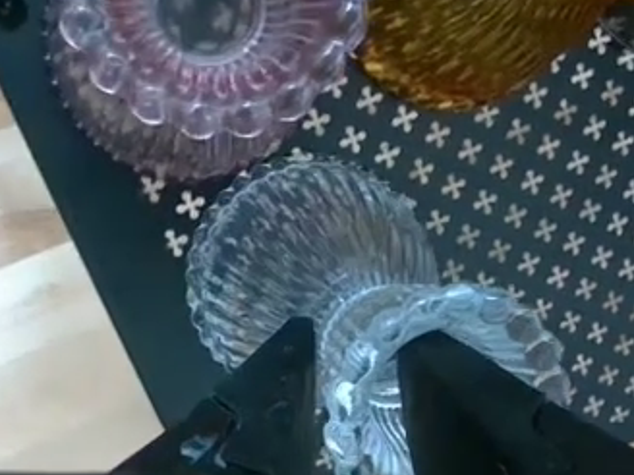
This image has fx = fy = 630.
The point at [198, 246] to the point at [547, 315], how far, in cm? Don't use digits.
eleven centimetres

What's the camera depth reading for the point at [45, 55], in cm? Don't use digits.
fifteen centimetres

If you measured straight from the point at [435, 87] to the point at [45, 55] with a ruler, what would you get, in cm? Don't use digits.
ten centimetres

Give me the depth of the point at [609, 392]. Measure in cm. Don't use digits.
twenty-one centimetres

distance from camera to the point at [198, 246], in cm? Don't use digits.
seventeen centimetres

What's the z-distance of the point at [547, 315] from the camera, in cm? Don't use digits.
twenty centimetres

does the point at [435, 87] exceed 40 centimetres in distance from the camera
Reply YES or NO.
NO

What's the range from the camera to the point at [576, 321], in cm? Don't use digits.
twenty centimetres

